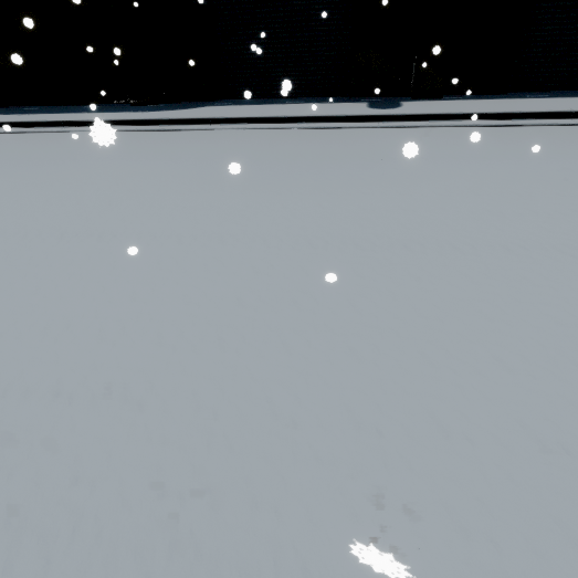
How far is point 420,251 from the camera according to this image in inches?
178

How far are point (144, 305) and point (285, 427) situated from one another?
224 centimetres

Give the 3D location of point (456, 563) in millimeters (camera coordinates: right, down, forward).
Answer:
(945, 1533, 1934)

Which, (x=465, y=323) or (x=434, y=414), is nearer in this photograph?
(x=434, y=414)

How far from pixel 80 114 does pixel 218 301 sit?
12192mm

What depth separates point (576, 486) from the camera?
218 centimetres

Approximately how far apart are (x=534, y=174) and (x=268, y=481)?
7062 mm

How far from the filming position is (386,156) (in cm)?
772

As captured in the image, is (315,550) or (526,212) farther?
(526,212)

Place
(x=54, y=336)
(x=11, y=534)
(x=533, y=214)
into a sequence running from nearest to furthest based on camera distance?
1. (x=11, y=534)
2. (x=54, y=336)
3. (x=533, y=214)

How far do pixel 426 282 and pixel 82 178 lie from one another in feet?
24.4

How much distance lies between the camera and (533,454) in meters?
2.37

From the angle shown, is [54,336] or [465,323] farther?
[54,336]

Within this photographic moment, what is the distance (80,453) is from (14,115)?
15.0 metres

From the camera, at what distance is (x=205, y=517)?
2.25 meters

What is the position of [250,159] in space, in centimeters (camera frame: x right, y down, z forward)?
(-86, -295, 812)

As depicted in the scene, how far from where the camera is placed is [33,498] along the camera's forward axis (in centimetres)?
244

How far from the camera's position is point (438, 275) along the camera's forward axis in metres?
4.08

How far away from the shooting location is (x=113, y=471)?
8.34 ft

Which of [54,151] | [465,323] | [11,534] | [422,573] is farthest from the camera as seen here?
[54,151]

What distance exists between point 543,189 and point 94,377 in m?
7.03

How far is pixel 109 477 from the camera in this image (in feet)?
8.25

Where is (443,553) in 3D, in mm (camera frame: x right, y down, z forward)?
(887, 1506, 1975)
